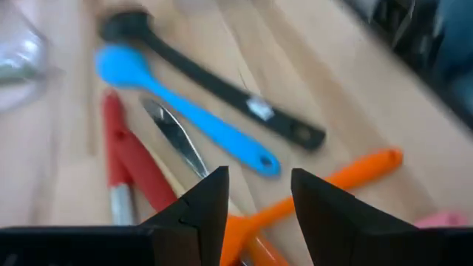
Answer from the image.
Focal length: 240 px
**Fingers closer to the orange utensil at (373, 165) or the blue handle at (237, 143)?**
The blue handle

**Left/right offset of the blue spoon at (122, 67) with respect to the end effector?**
Left 0.151 m

**Given the gripper's current pointing direction, how far ahead of the fingertips is the blue spoon?**
Around 0.200 m

